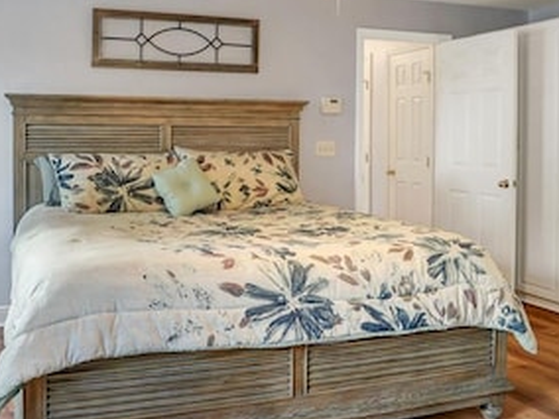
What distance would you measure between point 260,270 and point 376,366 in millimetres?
643

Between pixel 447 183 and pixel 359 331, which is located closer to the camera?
pixel 359 331

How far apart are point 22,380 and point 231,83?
295cm

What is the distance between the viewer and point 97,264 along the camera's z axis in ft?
7.34

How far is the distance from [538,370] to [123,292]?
232cm

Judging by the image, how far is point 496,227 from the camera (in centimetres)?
477

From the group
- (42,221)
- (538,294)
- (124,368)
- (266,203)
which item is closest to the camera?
(124,368)

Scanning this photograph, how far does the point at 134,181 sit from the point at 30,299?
169 centimetres

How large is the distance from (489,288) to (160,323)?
54.2 inches

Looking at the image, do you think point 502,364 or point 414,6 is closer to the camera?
point 502,364

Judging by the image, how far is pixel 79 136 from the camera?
4.16 meters

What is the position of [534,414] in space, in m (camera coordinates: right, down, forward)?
(1.10, 0.88, 2.97)

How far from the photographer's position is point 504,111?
461 centimetres

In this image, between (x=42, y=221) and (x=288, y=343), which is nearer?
(x=288, y=343)

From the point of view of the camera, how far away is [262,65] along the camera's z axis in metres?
4.67

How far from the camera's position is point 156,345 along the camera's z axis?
2.23m

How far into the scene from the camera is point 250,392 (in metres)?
2.45

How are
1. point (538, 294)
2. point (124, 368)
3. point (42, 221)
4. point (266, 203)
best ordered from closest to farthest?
1. point (124, 368)
2. point (42, 221)
3. point (266, 203)
4. point (538, 294)

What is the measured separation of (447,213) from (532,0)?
5.99ft

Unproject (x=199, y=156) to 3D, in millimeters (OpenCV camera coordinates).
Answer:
(-494, -332, 4014)

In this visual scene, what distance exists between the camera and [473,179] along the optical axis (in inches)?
195

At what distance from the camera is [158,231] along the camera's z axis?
2985mm

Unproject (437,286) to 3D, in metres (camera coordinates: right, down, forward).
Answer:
(0.63, 0.30, 2.70)
